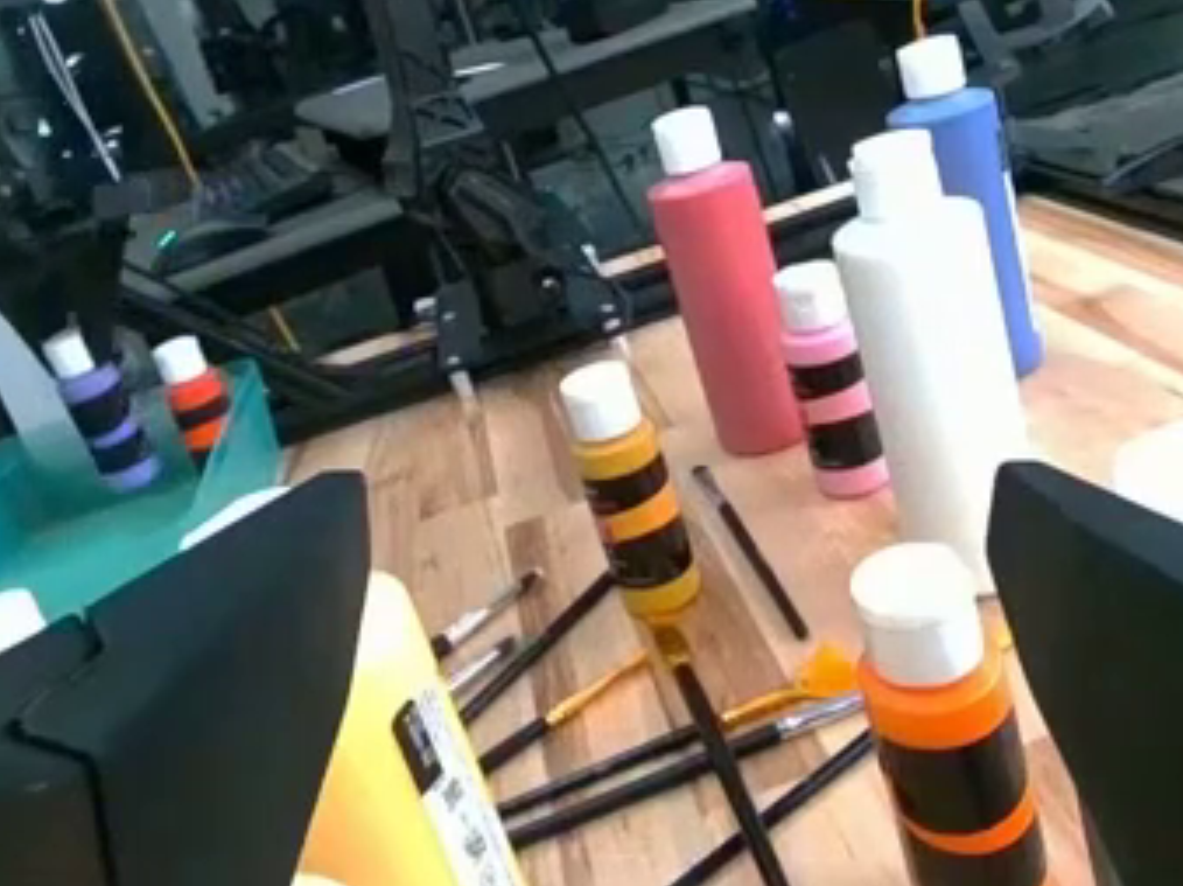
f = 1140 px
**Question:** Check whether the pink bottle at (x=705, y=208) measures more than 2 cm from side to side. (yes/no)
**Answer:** yes

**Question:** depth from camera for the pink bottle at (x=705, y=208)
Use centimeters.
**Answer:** 51.2 cm

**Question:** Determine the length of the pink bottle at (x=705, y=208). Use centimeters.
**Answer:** 16.9 cm

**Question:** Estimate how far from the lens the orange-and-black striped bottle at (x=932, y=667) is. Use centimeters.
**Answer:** 24.7 cm

